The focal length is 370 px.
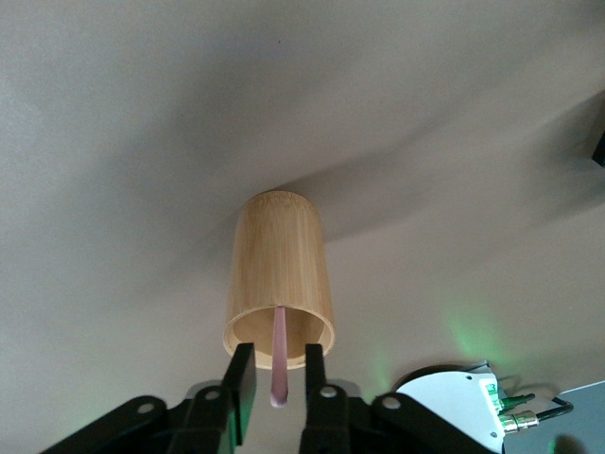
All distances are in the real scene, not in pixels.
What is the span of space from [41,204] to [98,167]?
0.239 ft

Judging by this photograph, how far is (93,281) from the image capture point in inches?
15.36

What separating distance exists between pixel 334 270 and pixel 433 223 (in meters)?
0.115

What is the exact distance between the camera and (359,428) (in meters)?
0.106

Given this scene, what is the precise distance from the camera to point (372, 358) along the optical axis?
0.533 m

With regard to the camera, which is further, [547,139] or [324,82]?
[547,139]

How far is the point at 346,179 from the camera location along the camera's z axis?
1.067ft

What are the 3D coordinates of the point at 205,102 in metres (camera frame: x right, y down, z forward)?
(-0.074, -0.094, 0.272)

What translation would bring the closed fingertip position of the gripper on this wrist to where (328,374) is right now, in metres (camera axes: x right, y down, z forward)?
(0.047, 0.161, 0.389)

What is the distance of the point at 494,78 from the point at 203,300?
0.358 metres

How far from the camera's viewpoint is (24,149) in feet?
0.944

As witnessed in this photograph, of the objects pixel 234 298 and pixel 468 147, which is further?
pixel 468 147

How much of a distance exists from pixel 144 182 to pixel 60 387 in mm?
411

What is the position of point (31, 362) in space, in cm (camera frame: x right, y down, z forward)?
(-36.4, 17.9, 48.3)

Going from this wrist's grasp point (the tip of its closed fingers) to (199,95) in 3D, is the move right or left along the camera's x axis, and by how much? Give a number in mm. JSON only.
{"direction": "left", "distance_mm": 66}

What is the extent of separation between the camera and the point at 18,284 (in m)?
0.386

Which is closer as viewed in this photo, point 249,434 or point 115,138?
point 115,138

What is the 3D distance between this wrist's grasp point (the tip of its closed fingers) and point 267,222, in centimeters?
15.0

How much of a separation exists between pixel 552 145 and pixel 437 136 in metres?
0.106

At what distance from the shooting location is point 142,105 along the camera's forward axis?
271mm

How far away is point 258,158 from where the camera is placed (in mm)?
307

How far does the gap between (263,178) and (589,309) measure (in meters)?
0.472

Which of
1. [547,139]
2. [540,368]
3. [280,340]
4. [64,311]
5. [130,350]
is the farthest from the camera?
[540,368]

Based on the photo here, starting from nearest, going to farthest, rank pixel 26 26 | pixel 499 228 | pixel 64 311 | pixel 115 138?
pixel 26 26, pixel 115 138, pixel 499 228, pixel 64 311

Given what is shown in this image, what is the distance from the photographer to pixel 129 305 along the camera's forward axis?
41.9 centimetres

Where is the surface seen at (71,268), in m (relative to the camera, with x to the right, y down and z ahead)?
(-0.242, 0.041, 0.375)

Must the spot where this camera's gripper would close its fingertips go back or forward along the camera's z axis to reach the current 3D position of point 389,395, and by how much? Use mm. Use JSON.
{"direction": "back", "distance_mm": 53}
